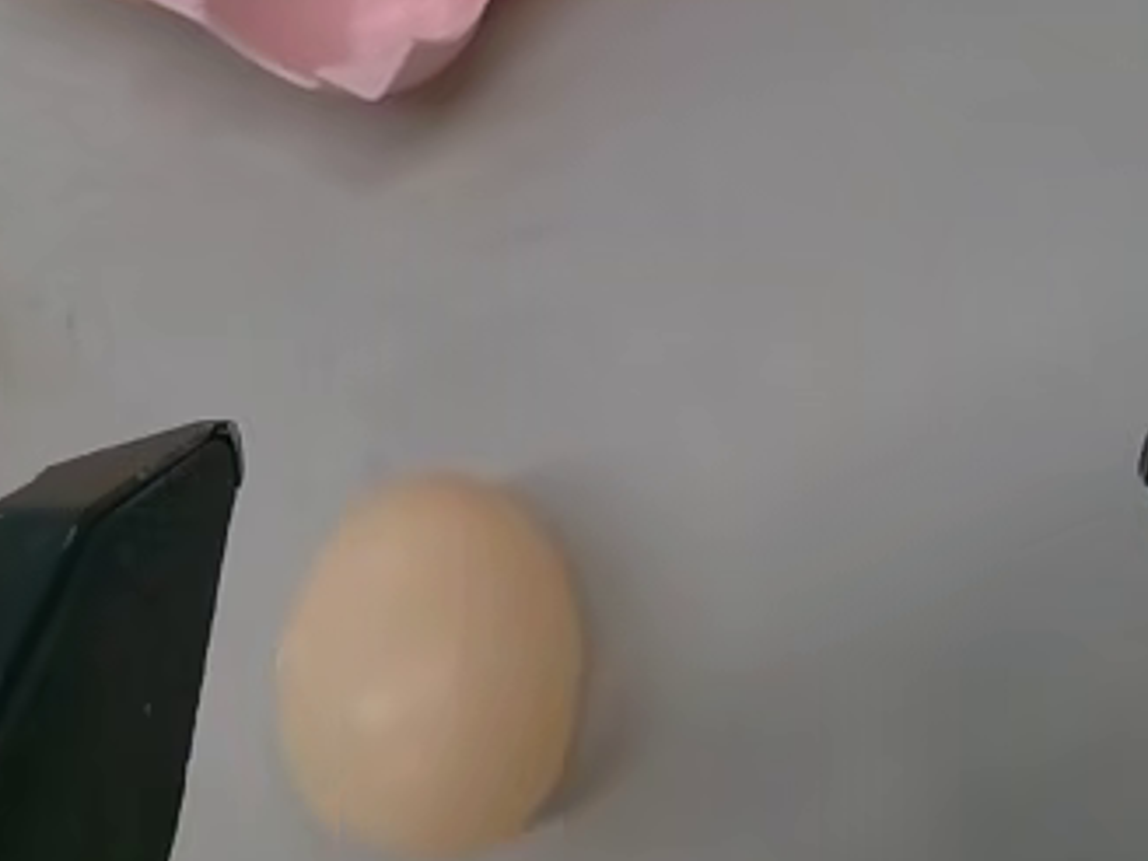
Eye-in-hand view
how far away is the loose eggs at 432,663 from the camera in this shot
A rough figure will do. 156 millimeters from the camera.
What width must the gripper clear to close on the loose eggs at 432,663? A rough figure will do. That'd be about 36 millimeters.
